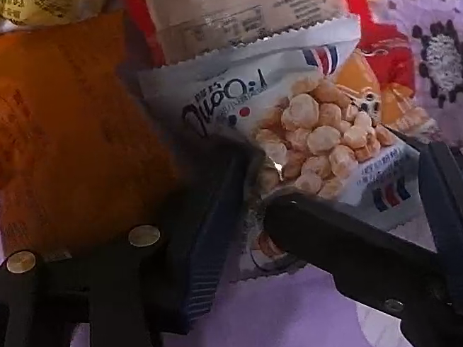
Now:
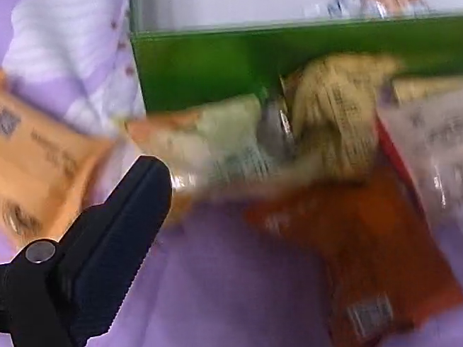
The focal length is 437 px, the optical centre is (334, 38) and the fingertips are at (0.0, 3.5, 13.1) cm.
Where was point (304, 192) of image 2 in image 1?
out of view
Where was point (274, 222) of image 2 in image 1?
out of view
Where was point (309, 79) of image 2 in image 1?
out of view
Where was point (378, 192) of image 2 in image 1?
[79, 50]
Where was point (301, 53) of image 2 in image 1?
out of view
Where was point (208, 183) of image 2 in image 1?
out of view
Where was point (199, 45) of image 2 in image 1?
out of view
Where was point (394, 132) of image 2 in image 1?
out of view
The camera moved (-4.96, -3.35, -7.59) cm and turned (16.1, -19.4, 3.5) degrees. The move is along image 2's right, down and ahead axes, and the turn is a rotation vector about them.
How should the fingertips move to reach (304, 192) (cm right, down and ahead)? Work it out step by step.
Same point in image 1: out of view, so can't triangulate
Depth: about 18.9 cm
Right of the camera: about -1.3 cm
Down from the camera: about 7.0 cm
From the fingertips = (right, down, depth) - fingertips = (-1.3, 7.0, 18.9) - (0.0, 3.5, 13.1) = (-1.3, 3.5, 5.8) cm
If I closed now, would that point be between the fingertips? no
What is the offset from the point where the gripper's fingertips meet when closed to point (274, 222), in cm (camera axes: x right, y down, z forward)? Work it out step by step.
Same point in image 1: out of view, so can't triangulate
Depth: about 17.8 cm
Right of the camera: about -2.6 cm
Down from the camera: about 8.1 cm
From the fingertips = (right, down, depth) - fingertips = (-2.6, 8.1, 17.8) - (0.0, 3.5, 13.1) = (-2.6, 4.6, 4.7) cm
If I closed now, would that point be between the fingertips? no
